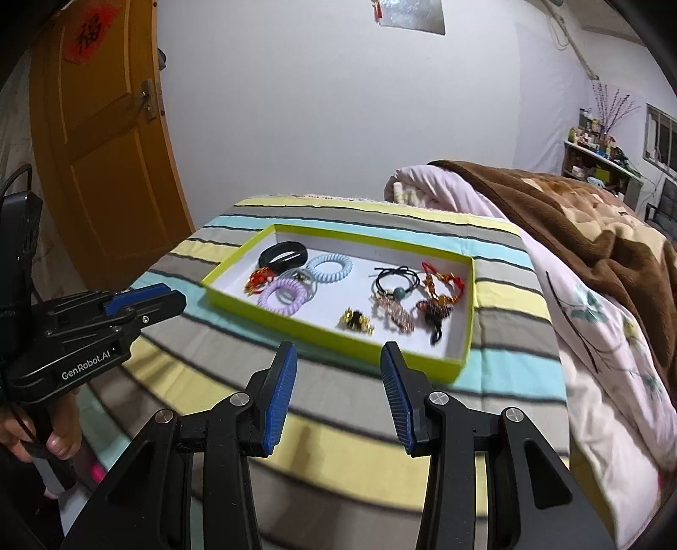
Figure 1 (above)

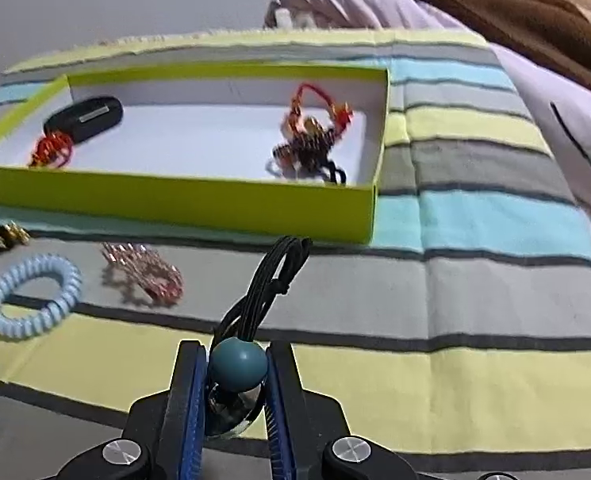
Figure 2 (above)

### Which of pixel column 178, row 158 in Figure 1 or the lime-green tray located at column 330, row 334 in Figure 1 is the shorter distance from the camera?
The lime-green tray located at column 330, row 334 in Figure 1 is closer.

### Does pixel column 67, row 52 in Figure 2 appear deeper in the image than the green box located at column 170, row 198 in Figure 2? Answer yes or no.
yes

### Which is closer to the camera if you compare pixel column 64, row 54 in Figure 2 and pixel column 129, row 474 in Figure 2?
pixel column 129, row 474 in Figure 2

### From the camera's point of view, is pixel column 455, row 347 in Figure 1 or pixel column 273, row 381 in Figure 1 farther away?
It would be pixel column 455, row 347 in Figure 1.

